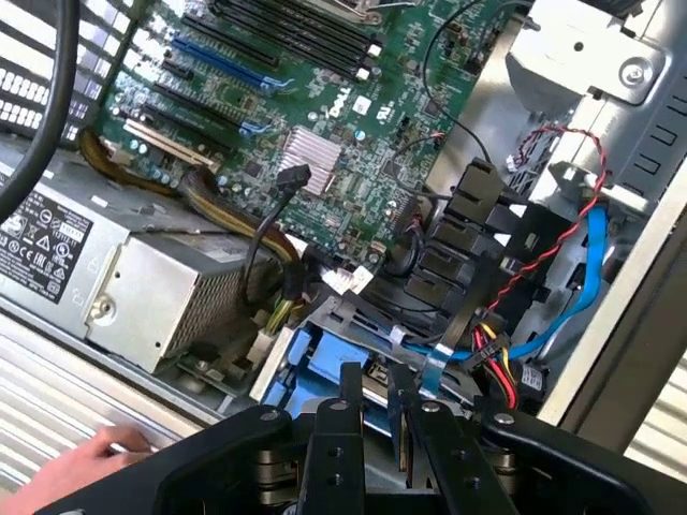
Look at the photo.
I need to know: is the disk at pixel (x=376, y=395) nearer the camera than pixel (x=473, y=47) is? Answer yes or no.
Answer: Yes.
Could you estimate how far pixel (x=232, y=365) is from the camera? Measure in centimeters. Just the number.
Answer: 25.3
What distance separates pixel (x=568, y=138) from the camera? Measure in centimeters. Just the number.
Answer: 26.1
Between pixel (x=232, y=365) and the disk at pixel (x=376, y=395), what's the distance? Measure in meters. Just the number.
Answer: 0.089
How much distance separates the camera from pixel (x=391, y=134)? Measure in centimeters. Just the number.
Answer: 35.3
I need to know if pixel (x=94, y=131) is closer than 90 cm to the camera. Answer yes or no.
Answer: Yes.
